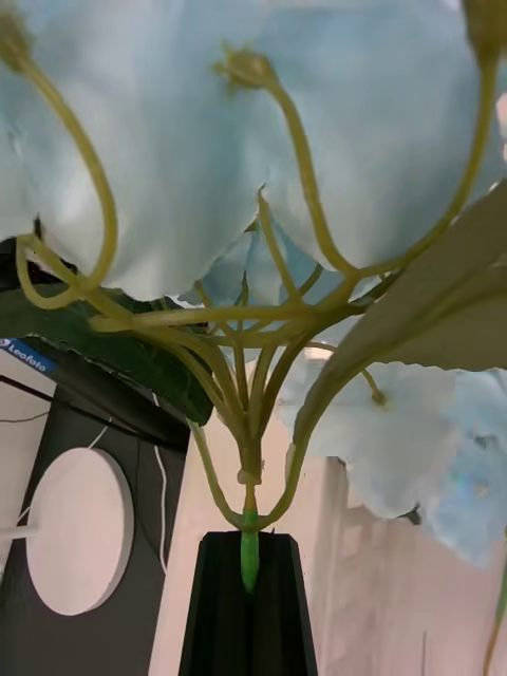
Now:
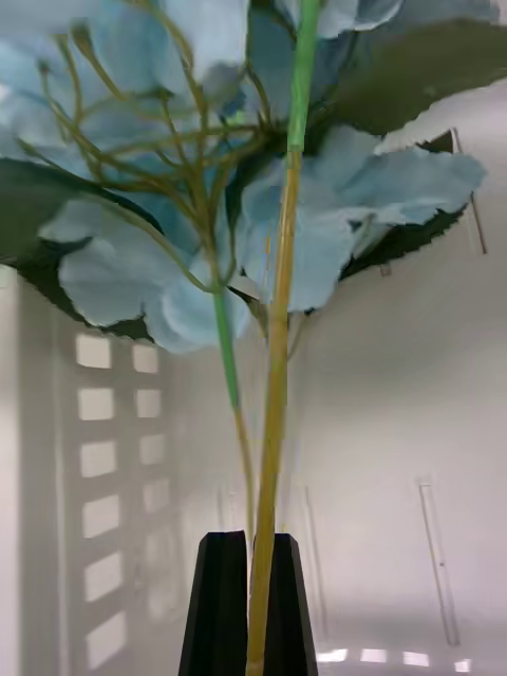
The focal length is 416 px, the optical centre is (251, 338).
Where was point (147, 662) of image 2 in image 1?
out of view
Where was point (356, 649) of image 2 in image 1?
out of view
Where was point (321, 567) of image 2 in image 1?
out of view
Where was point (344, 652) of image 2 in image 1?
out of view
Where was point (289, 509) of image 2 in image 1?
out of view
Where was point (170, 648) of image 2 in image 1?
out of view
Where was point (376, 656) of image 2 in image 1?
out of view
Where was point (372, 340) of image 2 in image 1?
out of view
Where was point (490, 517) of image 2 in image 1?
out of view
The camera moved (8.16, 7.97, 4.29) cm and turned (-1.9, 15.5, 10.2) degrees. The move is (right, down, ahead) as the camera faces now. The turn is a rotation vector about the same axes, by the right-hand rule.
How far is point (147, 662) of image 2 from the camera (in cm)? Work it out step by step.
In image 1: out of view, so can't triangulate
Depth by eye ~ 18.6 cm
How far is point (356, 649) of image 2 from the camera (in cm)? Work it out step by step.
In image 1: out of view, so can't triangulate
Depth by eye ~ 19.9 cm
